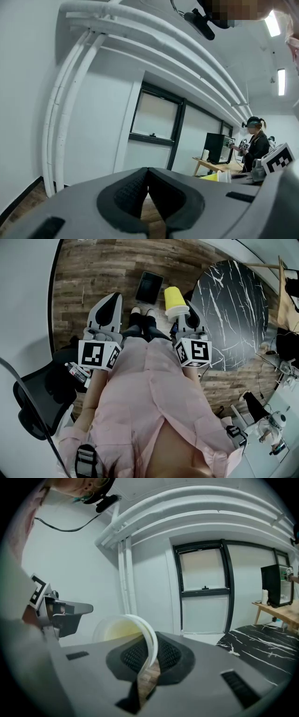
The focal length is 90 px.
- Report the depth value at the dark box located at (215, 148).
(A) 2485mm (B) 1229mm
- B
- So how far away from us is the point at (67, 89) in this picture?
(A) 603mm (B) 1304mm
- A
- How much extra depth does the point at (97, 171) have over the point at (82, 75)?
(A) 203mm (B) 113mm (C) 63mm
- A
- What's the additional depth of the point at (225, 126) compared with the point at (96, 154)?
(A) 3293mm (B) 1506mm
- B
